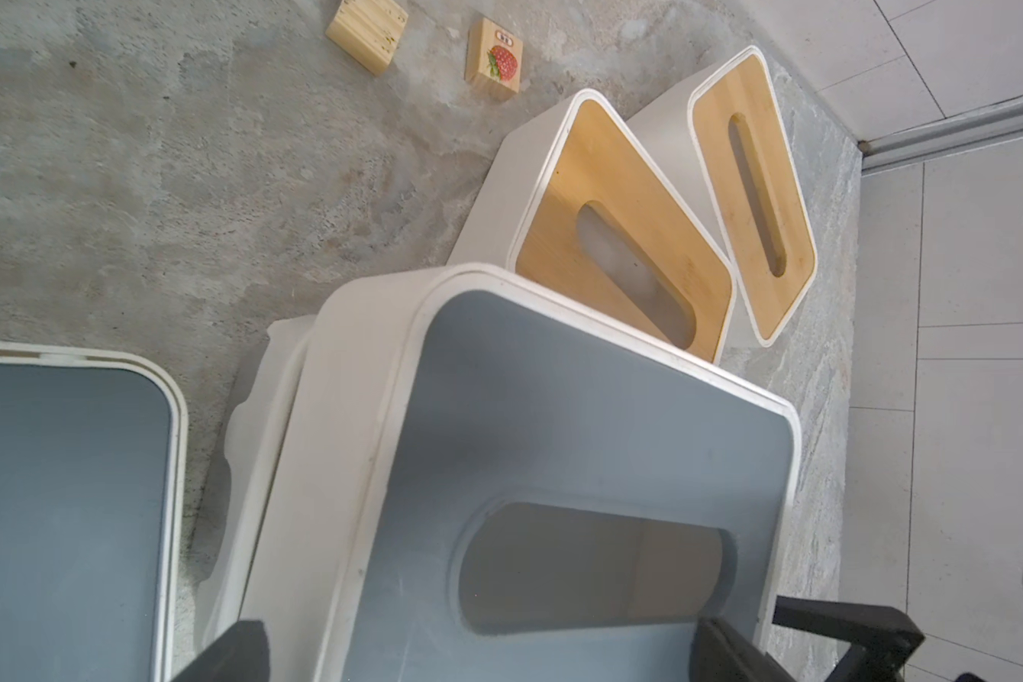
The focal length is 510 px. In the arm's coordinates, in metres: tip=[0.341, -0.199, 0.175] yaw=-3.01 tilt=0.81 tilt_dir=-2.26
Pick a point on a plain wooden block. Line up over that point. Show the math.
Plain wooden block: pixel (370, 21)
Where the gripper would land: (437, 603)
Offset right in the picture ≈ 0.040 m (measured parallel to the ground, though from here the point appears left of the landing spot)
Offset up in the picture ≈ 0.201 m
Picture right, in the arm's axes = (cos(yaw), sin(yaw)) = (cos(-3.01), sin(-3.01)) = (-0.991, -0.131)
Picture up, in the arm's axes = (-sin(yaw), cos(yaw)) = (0.131, -0.991)
Move = offset right × picture right + offset up × picture up = 0.040 × (-0.991, -0.131) + 0.201 × (0.131, -0.991) = (-0.013, -0.204) m
Goal = tip + move = (0.341, -0.199) + (-0.013, -0.204) = (0.328, -0.403) m
Length of the move = √((-0.013)² + (-0.204)²) = 0.204 m
Lined up to begin with (within 0.02 m)? 0.204 ≥ 0.02, so no
